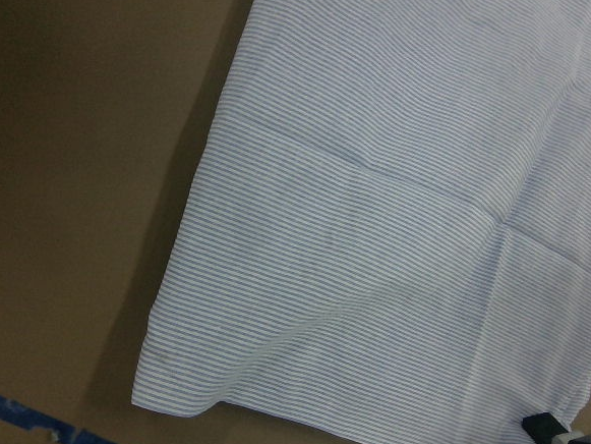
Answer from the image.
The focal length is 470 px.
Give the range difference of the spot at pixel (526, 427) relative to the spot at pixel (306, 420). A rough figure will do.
5 centimeters.
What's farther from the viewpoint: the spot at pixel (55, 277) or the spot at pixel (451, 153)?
The spot at pixel (451, 153).
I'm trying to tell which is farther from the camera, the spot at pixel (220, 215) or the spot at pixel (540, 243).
The spot at pixel (540, 243).
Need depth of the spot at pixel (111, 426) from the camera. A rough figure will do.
24 centimeters.
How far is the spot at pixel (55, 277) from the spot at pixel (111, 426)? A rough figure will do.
8 centimeters.
